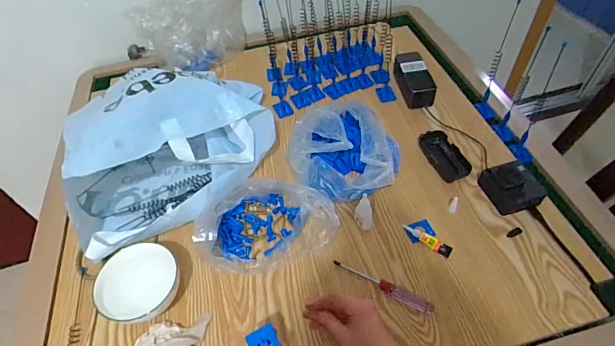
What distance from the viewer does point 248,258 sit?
23.24 inches

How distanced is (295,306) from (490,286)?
279mm

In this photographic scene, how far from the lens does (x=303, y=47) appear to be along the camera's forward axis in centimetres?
86.6

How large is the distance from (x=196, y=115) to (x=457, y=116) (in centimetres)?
49.8

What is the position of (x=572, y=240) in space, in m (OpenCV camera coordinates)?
(0.417, 0.106, 0.590)

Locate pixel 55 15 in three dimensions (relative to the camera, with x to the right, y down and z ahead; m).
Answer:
(-0.746, -0.466, 1.113)

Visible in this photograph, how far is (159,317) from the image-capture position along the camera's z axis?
537 millimetres

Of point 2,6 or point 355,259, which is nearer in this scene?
point 355,259

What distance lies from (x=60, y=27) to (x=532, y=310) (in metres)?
1.367

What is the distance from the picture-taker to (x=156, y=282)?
0.513 meters

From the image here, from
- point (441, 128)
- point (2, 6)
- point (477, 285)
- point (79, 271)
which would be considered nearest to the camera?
point (477, 285)

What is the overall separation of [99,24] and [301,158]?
91.7 cm

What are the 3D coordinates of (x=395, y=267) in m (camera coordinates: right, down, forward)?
(0.132, 0.142, 0.564)

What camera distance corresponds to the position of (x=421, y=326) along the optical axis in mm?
512

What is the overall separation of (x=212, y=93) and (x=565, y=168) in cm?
80.4

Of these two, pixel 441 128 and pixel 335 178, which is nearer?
pixel 335 178

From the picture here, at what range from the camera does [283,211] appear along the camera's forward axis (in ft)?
2.093

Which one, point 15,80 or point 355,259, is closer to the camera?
point 355,259

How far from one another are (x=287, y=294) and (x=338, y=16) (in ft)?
1.958

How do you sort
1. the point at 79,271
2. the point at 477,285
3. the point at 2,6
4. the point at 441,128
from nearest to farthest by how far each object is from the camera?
the point at 477,285 < the point at 79,271 < the point at 441,128 < the point at 2,6

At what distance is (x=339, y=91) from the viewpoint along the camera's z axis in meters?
0.815

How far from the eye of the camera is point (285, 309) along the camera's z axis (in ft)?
1.765

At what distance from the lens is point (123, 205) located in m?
0.668
